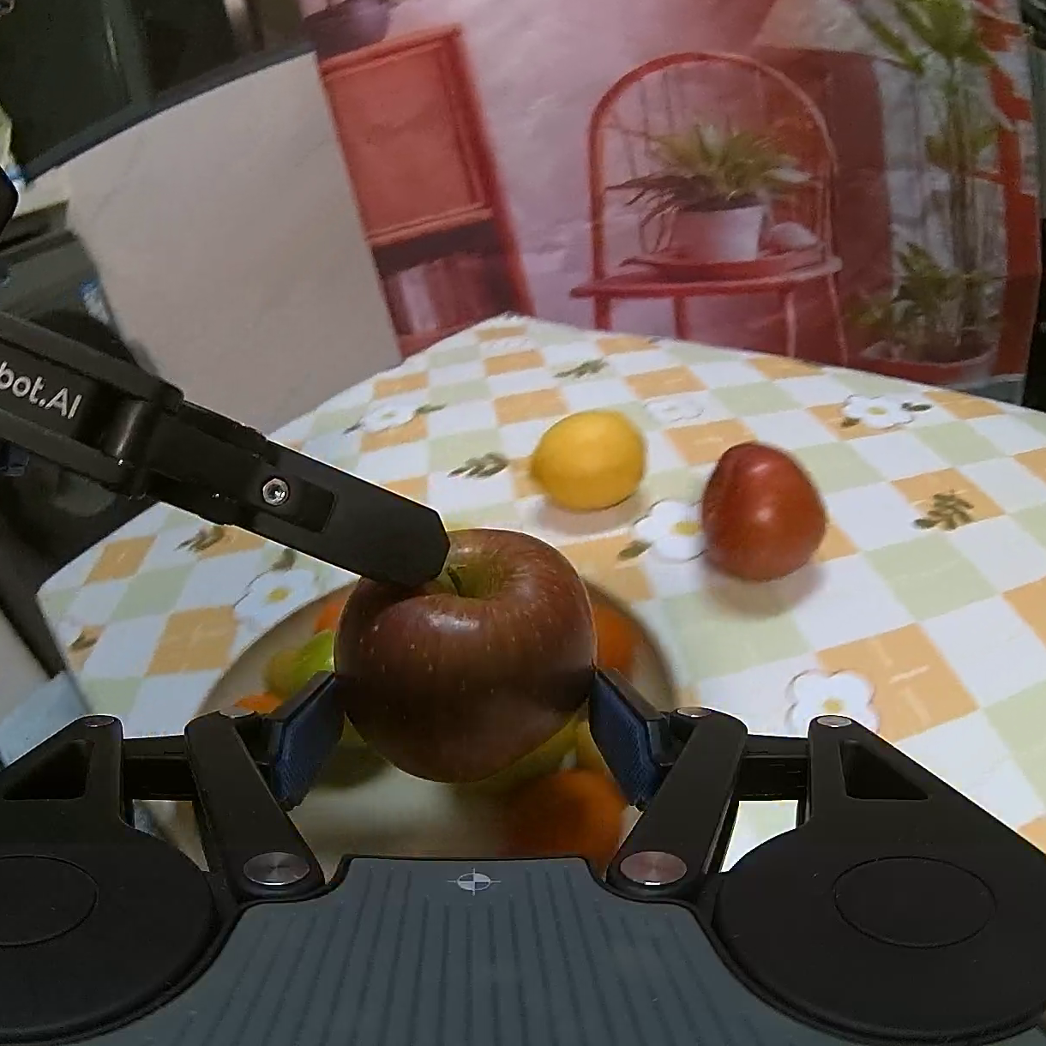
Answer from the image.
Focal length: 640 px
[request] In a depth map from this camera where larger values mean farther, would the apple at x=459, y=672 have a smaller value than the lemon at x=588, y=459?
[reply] Yes.
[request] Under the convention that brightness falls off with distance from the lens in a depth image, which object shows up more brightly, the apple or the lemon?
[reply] The apple.
